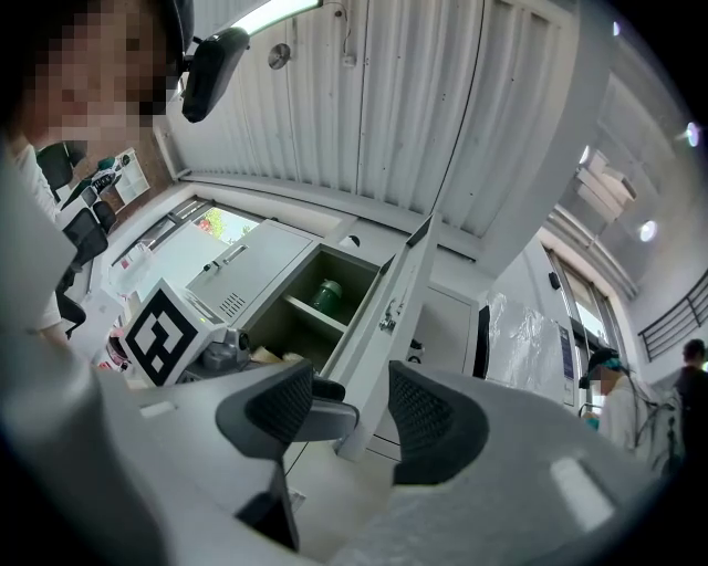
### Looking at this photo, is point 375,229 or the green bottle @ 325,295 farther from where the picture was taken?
point 375,229

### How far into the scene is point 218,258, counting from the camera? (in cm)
54

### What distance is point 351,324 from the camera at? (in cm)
41

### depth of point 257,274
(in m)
0.49

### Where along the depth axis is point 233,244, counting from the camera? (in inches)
23

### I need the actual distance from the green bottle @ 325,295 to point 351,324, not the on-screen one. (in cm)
19

